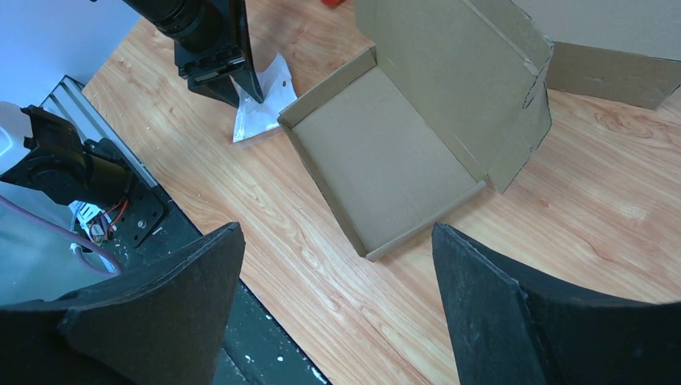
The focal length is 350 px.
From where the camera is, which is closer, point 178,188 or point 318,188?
point 318,188

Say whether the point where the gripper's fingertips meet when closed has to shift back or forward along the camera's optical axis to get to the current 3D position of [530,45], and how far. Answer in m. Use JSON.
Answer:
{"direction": "forward", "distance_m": 0.030}

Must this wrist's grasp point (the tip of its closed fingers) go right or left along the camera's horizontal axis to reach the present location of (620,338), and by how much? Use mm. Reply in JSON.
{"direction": "right", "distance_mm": 47}

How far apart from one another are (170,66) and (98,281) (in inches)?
13.23

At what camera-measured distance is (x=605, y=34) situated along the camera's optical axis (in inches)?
10.90

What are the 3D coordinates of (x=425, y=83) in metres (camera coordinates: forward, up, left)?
(0.330, 0.103, -0.085)

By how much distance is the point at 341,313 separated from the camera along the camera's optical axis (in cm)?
34.9

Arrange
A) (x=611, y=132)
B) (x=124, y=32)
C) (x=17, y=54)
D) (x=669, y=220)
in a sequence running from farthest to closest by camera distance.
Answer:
(x=124, y=32)
(x=17, y=54)
(x=611, y=132)
(x=669, y=220)

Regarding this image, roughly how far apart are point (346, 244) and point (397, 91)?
183 millimetres

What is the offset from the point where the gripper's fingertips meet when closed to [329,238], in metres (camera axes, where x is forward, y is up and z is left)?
(0.226, -0.034, 0.002)

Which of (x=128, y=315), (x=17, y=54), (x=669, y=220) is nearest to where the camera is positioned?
(x=128, y=315)

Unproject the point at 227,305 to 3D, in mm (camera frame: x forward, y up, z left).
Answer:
(130, -43, 41)

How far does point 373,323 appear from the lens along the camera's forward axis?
0.336 m

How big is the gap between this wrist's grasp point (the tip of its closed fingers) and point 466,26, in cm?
17.7

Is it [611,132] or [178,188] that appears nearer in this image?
[611,132]

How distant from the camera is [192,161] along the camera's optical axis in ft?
1.554

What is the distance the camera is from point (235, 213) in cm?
42.5

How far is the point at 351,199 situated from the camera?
0.377 metres

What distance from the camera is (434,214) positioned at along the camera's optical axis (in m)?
0.313

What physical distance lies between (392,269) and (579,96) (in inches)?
9.72

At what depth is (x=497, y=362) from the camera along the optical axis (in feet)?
0.286

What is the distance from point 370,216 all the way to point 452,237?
0.795ft

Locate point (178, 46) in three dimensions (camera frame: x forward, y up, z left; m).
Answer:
(0.382, 0.162, 0.177)

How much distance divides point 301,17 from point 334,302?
0.382 meters

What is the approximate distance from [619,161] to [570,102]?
70 millimetres

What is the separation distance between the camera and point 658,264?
0.274 metres
